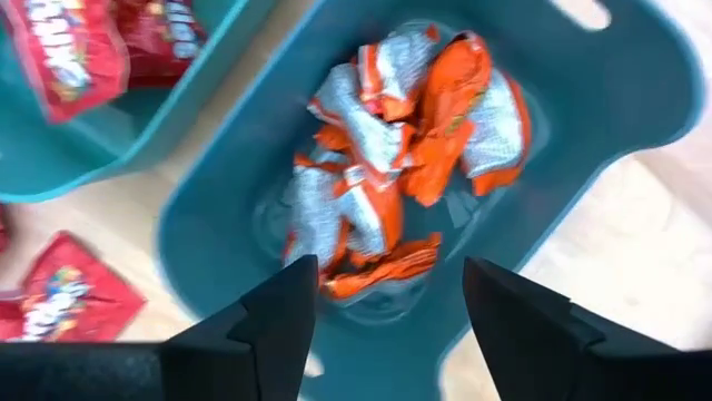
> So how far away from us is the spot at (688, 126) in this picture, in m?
0.136
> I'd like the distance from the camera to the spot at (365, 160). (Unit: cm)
16.5
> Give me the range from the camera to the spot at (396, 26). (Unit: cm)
20.0
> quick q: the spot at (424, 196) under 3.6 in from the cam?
no
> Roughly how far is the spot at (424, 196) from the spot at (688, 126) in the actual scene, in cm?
10.8
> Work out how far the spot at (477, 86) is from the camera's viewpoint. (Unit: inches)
6.8
